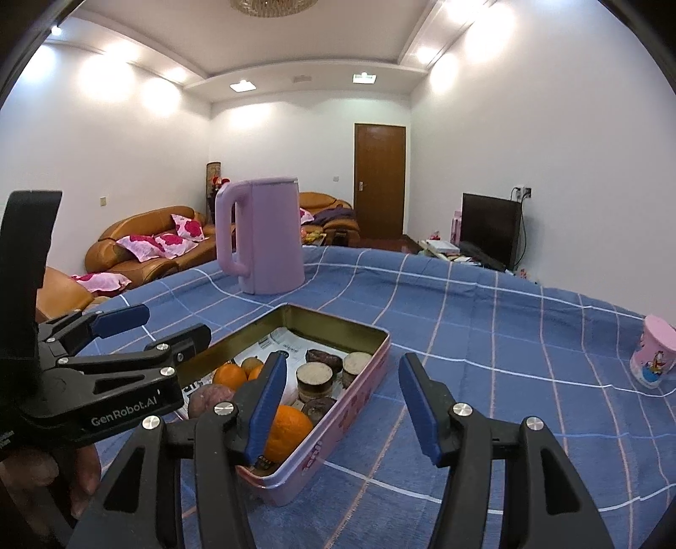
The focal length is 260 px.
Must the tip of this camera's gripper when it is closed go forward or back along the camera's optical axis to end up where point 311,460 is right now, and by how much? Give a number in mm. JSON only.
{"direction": "forward", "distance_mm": 23}

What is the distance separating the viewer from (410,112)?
11.786 feet

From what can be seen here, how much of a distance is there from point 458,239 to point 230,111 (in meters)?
4.315

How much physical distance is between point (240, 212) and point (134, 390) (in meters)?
0.393

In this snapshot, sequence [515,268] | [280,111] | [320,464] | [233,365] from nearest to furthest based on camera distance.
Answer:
[320,464], [233,365], [515,268], [280,111]

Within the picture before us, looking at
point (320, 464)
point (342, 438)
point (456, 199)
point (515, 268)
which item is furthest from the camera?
point (456, 199)

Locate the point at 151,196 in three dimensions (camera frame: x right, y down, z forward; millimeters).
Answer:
(-2432, -1215, 2524)

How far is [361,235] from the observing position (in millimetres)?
4463

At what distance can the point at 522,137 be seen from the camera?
3.931 feet

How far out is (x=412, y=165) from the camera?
153.09 inches

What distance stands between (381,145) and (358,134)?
0.430 m

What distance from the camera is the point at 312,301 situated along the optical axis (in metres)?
0.443

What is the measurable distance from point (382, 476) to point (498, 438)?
0.444ft

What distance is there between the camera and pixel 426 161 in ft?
10.518

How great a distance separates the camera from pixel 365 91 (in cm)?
348.9

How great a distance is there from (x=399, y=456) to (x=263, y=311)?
30.2 centimetres

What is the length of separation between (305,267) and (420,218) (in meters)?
3.508

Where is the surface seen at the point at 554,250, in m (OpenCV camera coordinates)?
(1.222, -0.231, 1.101)

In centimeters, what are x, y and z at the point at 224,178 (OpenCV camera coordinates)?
(-205.2, -199.3, 396.4)

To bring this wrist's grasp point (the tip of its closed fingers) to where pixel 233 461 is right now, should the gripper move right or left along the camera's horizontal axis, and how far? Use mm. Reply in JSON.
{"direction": "left", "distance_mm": 32}

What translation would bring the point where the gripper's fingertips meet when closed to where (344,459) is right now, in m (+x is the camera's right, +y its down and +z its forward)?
(0.002, 0.097, 0.045)

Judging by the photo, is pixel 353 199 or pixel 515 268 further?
pixel 353 199

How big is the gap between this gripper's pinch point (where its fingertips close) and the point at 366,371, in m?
0.096

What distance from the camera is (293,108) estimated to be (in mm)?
3586

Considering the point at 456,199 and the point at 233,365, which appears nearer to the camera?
the point at 233,365

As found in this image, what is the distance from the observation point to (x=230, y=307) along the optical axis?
0.413 meters
